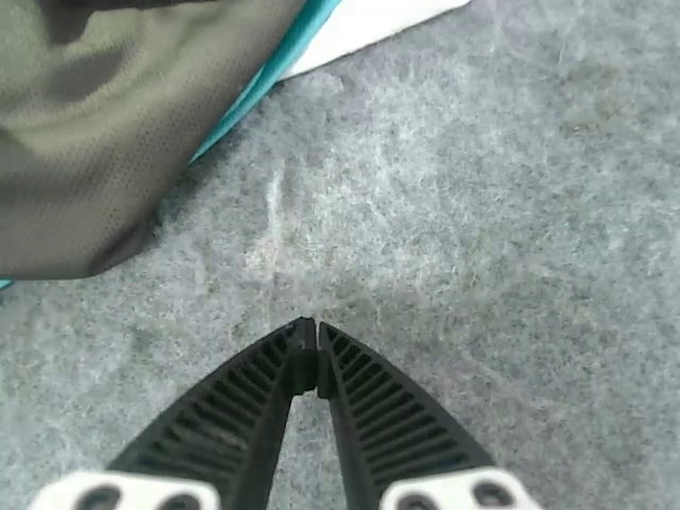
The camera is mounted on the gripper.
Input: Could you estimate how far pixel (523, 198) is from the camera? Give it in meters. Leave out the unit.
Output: 0.139
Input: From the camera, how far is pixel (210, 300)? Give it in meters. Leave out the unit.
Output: 0.140
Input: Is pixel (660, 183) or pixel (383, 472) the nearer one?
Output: pixel (383, 472)
